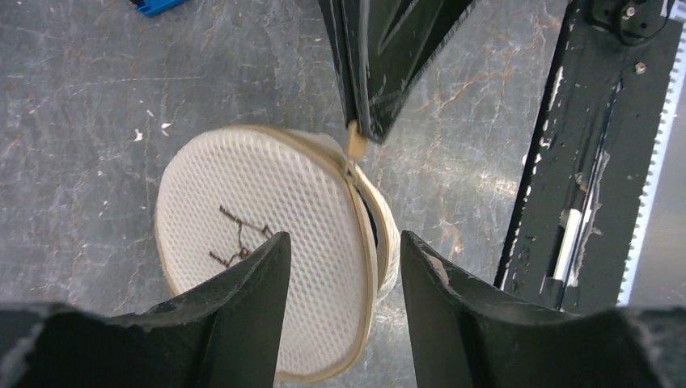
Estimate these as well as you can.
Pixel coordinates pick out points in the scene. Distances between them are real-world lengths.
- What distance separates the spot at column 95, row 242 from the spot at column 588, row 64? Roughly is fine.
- ~0.49 m
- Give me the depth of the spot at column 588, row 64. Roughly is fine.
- About 0.34 m from the camera.
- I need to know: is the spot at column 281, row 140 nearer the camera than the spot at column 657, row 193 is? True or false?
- true
